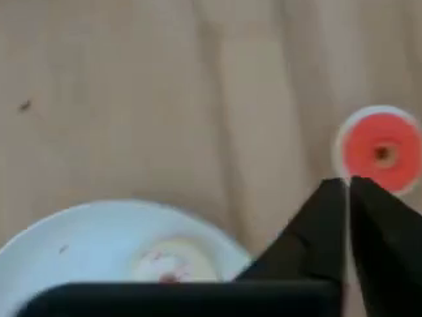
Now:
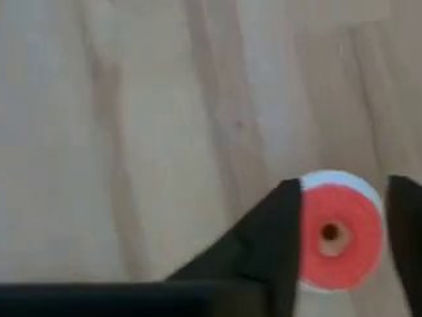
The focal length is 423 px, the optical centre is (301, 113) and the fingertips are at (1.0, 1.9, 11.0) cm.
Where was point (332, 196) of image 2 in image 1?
[384, 123]
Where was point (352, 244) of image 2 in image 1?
[399, 157]
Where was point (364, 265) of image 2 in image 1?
[410, 174]
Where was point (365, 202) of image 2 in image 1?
[409, 128]
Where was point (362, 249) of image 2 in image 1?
[406, 161]
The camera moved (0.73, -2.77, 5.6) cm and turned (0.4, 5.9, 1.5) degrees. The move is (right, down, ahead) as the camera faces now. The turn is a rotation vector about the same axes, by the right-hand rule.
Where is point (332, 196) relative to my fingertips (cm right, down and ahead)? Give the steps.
In image 1: (384, 123)
Lens distortion: small
Without the rotation = (384, 123) rotated by (-0.4, -5.9, -1.5) degrees = (340, 124)
Disparity in y = 124 - 196 = -72 px
Pixels from centre = 124 - 113 = 11 px
Depth = (focal length * move down - pixels from centre * move ahead) / disparity = (423 * (-2.77) - 11 * 5.6) / (-72) = (-1171.71 - 61.6) / (-72) = -1233.31 / (-72) = 17.1 cm
Right of the camera = (x - centre x) * depth / focal length = (332 - 301) * 17.1 / 423 = 1.3 cm
Down from the camera = (y - centre y) * depth / focal length = (196 - 113) * 17.1 / 423 = 3.4 cm
Offset = (right, down, depth) - fingertips = (1.3, 3.4, 17.1) - (1.0, 1.9, 11.0) = (0.3, 1.5, 6.1) cm
If I closed now, would that point be between the fingertips? no
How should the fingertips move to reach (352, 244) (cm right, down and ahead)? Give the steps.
In image 1: (399, 157)
Lens distortion: small
Without the rotation = (399, 157) rotated by (-0.4, -5.9, -1.5) degrees = (355, 157)
Disparity in y = 157 - 244 = -87 px
Pixels from centre = 157 - 113 = 44 px
Depth = (focal length * move down - pixels from centre * move ahead) / disparity = (423 * (-2.77) - 44 * 5.6) / (-87) = (-1171.71 - 246.4) / (-87) = -1418.11 / (-87) = 16.3 cm
Right of the camera = (x - centre x) * depth / focal length = (352 - 301) * 16.3 / 423 = 2.0 cm
Down from the camera = (y - centre y) * depth / focal length = (244 - 113) * 16.3 / 423 = 5.0 cm
Offset = (right, down, depth) - fingertips = (2.0, 5.0, 16.3) - (1.0, 1.9, 11.0) = (1.0, 3.1, 5.3) cm
If I closed now, would that point be between the fingertips? no
